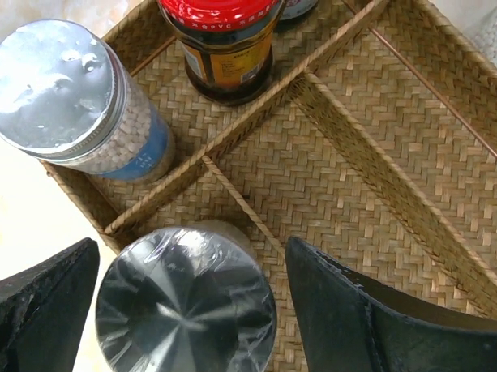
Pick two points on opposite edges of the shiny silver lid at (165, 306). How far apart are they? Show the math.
Actual span ≈ 6.7 cm
Edges: (96, 306), (275, 306)
Span in the image = 275 - 96 = 179 px
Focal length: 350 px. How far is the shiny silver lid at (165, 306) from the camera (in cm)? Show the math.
Distance from the camera = focal length · actual span / span in the image = 350 · 6.7 / 179 = 13.1 cm
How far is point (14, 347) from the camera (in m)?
0.079
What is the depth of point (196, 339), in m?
0.127
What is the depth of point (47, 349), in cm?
9.6
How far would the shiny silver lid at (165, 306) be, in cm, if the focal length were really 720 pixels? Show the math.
Distance from the camera = focal length · actual span / span in the image = 720 · 6.7 / 179 = 26.9 cm
